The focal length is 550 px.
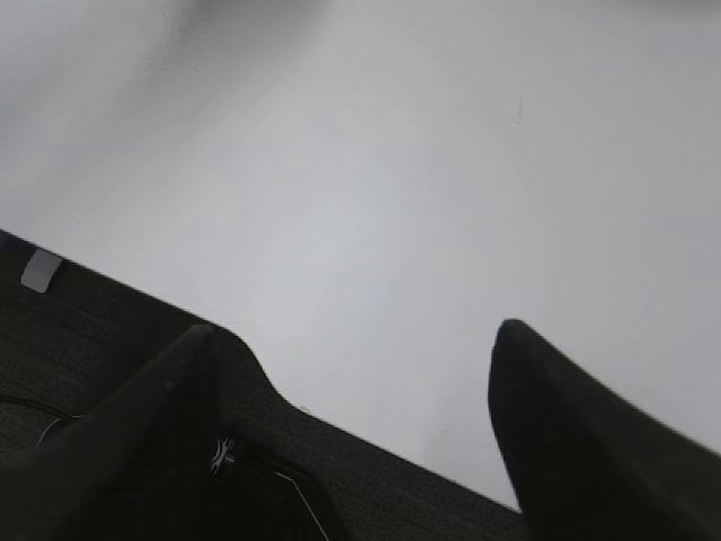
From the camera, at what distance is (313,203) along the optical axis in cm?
35.7

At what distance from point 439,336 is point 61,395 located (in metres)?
0.90

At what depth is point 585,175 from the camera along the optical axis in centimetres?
35.4

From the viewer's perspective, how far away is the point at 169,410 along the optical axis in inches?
3.61

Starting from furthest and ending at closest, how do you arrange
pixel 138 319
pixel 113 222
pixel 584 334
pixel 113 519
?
pixel 138 319 → pixel 113 222 → pixel 584 334 → pixel 113 519

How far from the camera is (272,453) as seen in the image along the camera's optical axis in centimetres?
92.3

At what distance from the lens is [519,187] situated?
353 millimetres

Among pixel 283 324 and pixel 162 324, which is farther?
pixel 162 324

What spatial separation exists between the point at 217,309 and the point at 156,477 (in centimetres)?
25.5

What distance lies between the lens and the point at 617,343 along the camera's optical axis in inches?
12.44

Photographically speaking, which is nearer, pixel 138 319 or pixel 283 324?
pixel 283 324

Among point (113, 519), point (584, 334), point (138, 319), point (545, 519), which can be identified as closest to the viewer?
point (113, 519)

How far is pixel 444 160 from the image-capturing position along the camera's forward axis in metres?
0.36

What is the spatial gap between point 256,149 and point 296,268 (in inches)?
3.57

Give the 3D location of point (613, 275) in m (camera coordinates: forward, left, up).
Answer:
(0.330, -0.148, -0.016)

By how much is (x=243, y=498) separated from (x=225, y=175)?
647 millimetres

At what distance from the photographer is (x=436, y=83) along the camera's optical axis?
0.39 meters

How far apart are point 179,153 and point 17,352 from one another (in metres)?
0.85

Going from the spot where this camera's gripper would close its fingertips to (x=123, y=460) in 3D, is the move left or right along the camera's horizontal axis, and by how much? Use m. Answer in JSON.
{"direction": "left", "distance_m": 0.031}

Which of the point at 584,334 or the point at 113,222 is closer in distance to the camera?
the point at 584,334

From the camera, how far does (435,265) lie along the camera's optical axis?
0.34 metres

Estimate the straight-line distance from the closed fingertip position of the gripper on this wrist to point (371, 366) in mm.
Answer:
202

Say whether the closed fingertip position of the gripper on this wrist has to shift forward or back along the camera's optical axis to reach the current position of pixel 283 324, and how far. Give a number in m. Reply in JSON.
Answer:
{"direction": "forward", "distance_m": 0.209}

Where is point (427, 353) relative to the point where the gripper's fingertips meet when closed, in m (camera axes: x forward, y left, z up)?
(0.198, -0.038, -0.035)

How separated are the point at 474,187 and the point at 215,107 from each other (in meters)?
0.19

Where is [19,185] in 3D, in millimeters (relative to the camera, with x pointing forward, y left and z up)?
(373, 230, 43)

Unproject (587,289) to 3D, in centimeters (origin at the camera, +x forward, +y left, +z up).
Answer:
(32.8, -13.2, -2.3)
